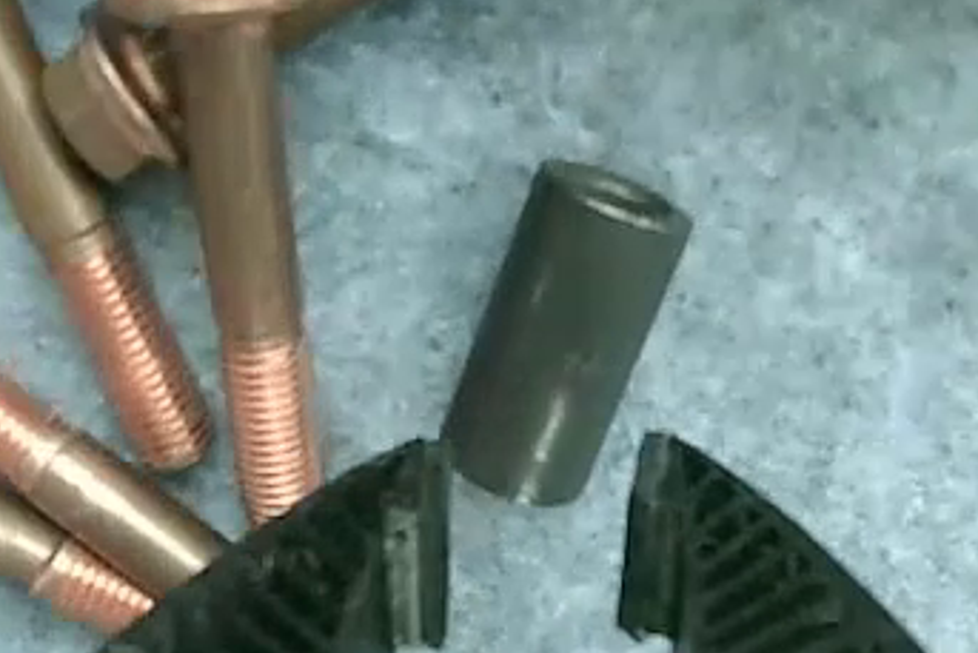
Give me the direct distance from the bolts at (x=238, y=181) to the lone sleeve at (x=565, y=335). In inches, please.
About 1.5 in.

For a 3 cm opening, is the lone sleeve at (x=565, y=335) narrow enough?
Yes.

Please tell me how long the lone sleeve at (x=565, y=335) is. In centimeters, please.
About 3.7 cm.

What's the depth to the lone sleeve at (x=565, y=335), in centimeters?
About 13.4 cm.

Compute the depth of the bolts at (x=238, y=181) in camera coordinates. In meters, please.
About 0.129 m.

